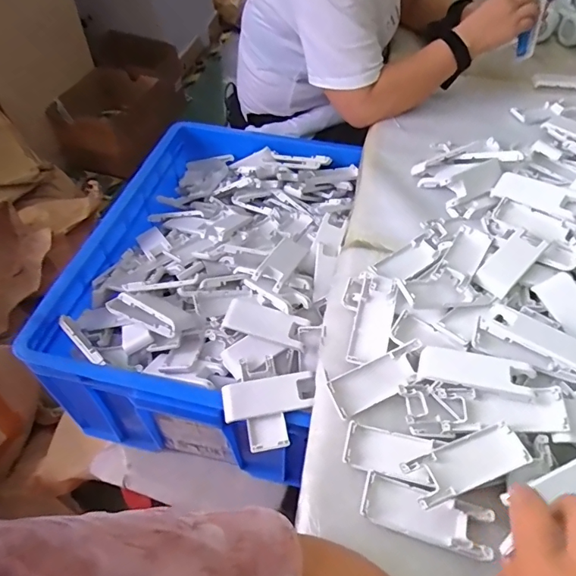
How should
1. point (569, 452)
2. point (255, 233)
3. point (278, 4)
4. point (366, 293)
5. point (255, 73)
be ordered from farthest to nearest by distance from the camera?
point (255, 73) > point (278, 4) > point (255, 233) > point (366, 293) > point (569, 452)

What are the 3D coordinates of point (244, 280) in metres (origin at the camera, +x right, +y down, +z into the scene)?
(-0.055, -0.009, 0.576)

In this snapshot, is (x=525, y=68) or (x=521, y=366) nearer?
(x=521, y=366)

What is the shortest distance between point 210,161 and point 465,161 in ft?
1.530

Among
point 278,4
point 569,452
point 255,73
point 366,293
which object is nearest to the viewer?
point 569,452

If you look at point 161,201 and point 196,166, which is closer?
point 161,201

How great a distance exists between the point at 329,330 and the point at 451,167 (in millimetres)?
330

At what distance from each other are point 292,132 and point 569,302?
2.069ft

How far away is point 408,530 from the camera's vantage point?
371 mm

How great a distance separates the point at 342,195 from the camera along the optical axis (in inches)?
31.28

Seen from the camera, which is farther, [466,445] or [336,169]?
[336,169]

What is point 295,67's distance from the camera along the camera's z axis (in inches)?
32.41

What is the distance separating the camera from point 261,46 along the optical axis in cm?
81.4

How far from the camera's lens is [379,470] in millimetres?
396

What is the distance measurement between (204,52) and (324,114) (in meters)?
1.825

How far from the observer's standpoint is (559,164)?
615 millimetres

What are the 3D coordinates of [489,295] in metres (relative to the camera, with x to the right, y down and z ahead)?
(0.218, 0.008, 0.492)

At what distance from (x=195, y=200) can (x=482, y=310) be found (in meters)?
0.527

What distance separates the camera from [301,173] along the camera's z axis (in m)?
0.774

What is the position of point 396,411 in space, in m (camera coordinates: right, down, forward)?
(0.106, 0.120, 0.440)

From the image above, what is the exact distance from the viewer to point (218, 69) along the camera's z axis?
2137 millimetres

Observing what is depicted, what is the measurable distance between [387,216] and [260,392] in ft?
0.958

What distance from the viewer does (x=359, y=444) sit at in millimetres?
410
